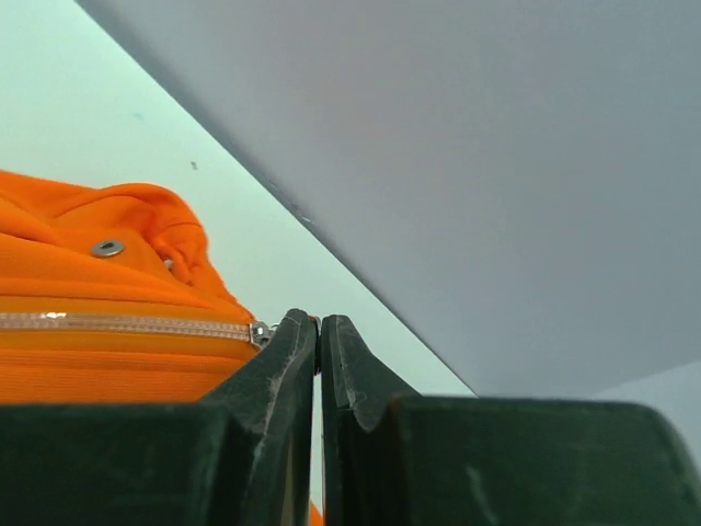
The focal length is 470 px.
Seen from the camera, point (298,247) lies at a depth of 64.8cm.
Along the camera's viewing axis, point (250,34) is 55.1cm out.
Taking depth into account, point (658,83) and point (321,34) are 34.9cm apart.
The z-distance from the camera to point (537,170) is 55.9cm.
The additional distance from the camera to point (296,128), beyond point (11,115), is 18.2cm.
The camera depth at point (658,83) is 47.2cm.
The 3D distance between point (296,128) and point (250,34) comes to 12.2cm.
